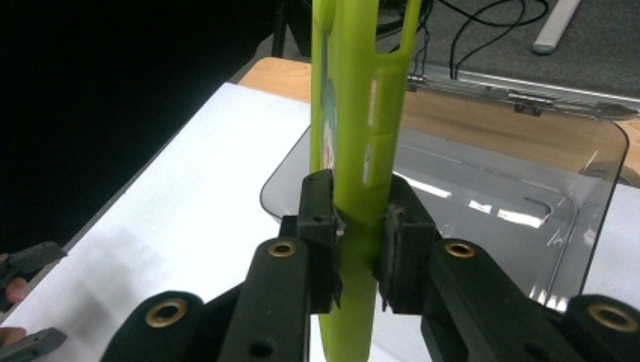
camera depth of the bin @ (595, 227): 19.9 cm.
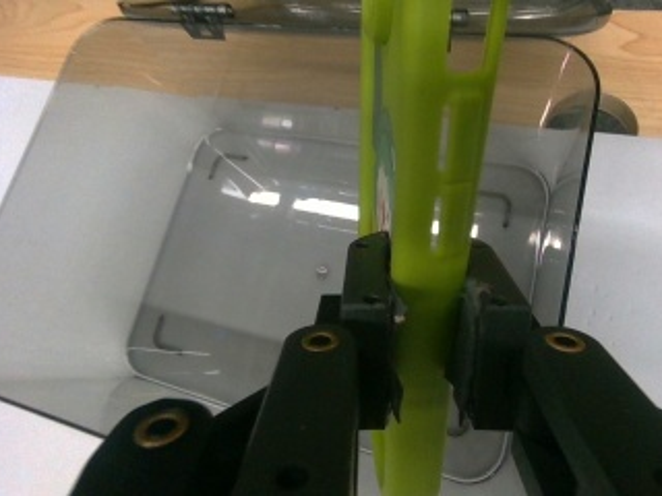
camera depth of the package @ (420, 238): 8.0 cm.
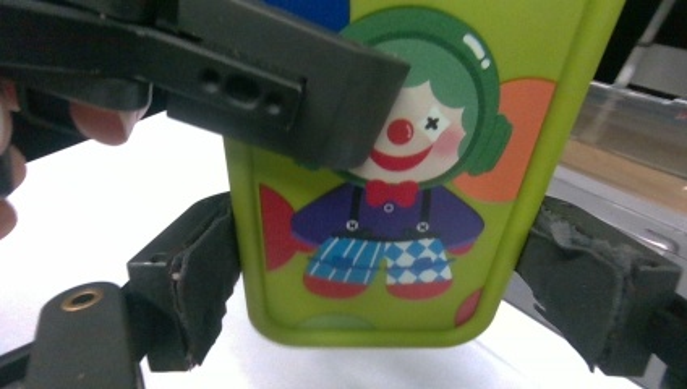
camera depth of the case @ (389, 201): 8.6 cm.
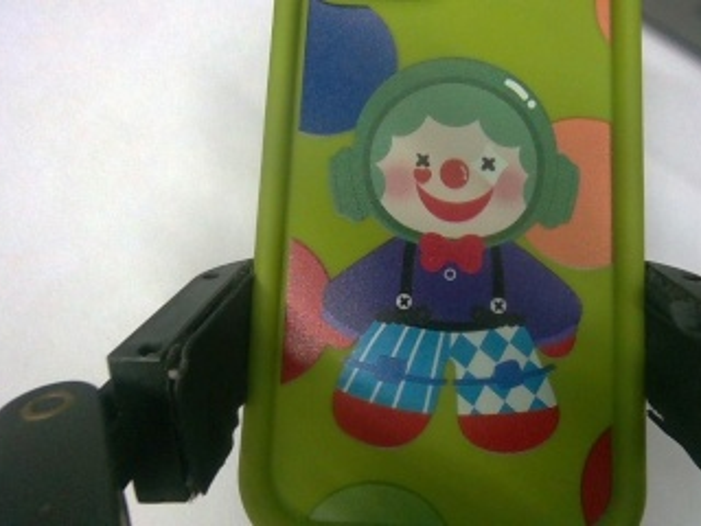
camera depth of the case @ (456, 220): 8.3 cm.
